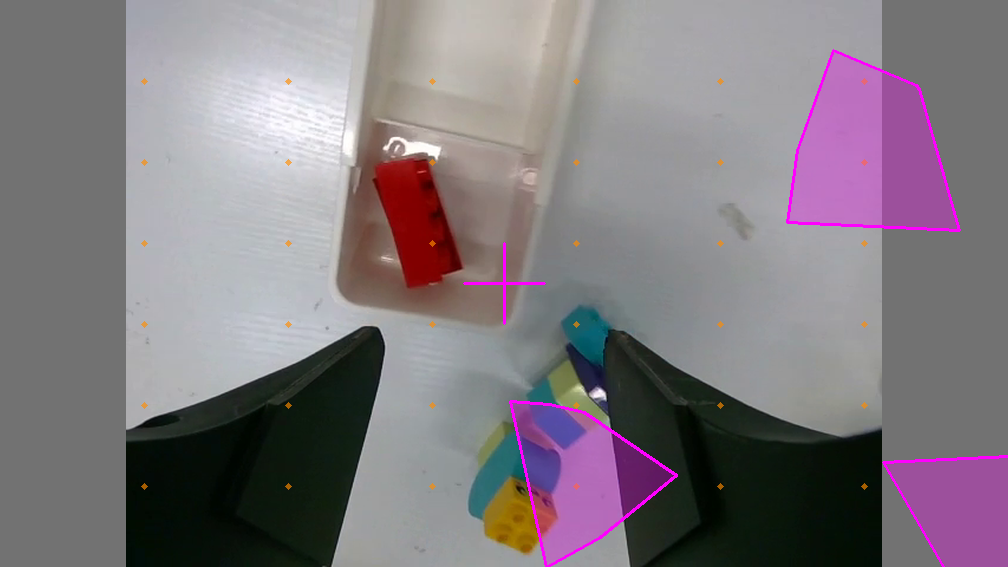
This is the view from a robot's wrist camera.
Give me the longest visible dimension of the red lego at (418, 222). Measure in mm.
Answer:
65 mm
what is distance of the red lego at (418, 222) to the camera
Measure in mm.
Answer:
231 mm
